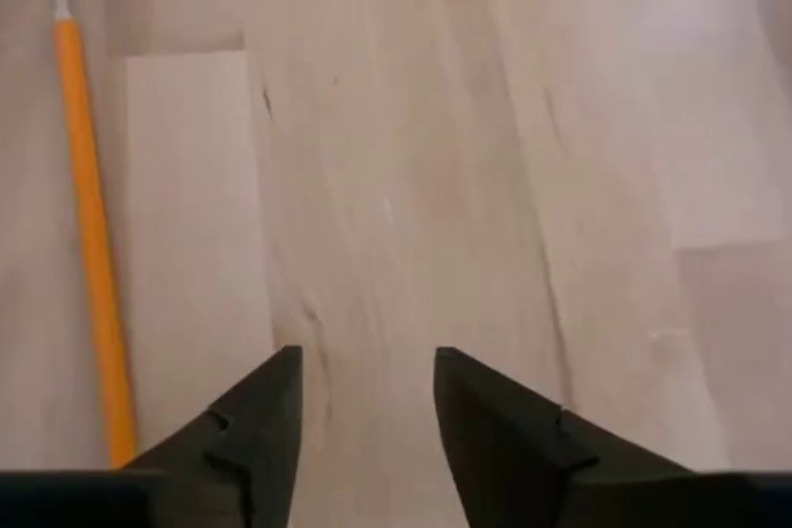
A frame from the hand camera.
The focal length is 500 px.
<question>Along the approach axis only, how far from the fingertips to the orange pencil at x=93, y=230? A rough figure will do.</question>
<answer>Moving straight along its axis, the tool tip reaches the level of the orange pencil at x=93, y=230 after 5 centimetres.</answer>
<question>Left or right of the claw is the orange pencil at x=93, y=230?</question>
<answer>From the hand's current position, the orange pencil at x=93, y=230 is to the left.</answer>
